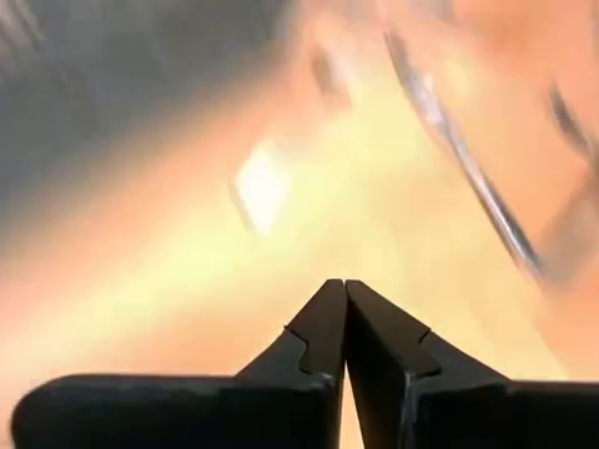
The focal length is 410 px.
The spot at [59, 29] to the spot at [474, 211], how far? I need it in centimetres. Digits only.
Answer: 32.8
Can you estimate how far the spot at [366, 399] is from the spot at [20, 59]? I need it in centimetres. Digits only.
Answer: 29.6
From the camera's point of view, is the spot at [559, 307] or the spot at [82, 50] farther away?
Answer: spot at [559, 307]
Tell me the distance from the viewpoint to the spot at [59, 29]. I need it in centimetres. Digits only.
Answer: 26.6
Tell me if the spot at [534, 369] is farther away than the spot at [20, 59].
Answer: yes
Find the depth of the spot at [366, 399]. I need it in centimetres. Digits only.
Answer: 7.5
Distance from the spot at [559, 307] to the spot at [534, 369]? I need it in centimetres. Digits only.
Answer: 5.7
